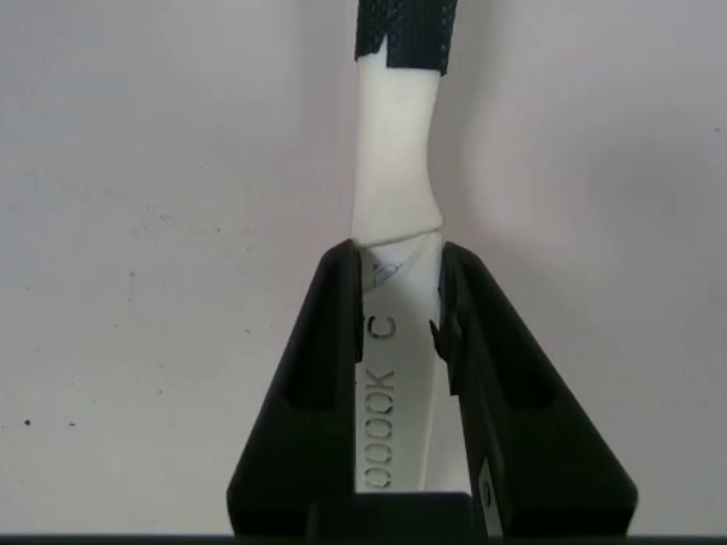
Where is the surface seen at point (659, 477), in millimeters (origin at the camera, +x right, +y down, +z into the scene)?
(101, 70, 168)

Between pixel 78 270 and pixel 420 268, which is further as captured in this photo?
pixel 78 270

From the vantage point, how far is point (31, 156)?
6.31 inches

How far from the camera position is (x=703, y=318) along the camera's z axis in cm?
16.3

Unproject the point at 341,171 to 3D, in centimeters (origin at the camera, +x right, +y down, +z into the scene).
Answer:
(-0.7, -3.2, 15.8)

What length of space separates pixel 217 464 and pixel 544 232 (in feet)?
0.442

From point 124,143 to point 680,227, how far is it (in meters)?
0.182

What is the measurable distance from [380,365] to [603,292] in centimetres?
8.7

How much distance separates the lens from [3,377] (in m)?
0.168

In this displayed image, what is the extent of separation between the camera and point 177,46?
6.15 inches

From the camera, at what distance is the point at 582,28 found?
0.154m

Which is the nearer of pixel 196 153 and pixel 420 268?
pixel 420 268

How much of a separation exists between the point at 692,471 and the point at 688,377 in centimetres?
3.3

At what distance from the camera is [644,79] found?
155 millimetres

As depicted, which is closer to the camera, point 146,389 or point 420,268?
point 420,268

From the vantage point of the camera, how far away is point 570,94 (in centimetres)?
15.6

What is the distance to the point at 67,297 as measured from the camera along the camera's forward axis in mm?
165

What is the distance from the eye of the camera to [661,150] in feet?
0.516

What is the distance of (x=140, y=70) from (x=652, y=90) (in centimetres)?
16.3

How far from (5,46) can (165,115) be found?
0.182 ft

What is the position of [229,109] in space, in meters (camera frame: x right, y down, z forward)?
(-0.043, -0.052, 0.158)
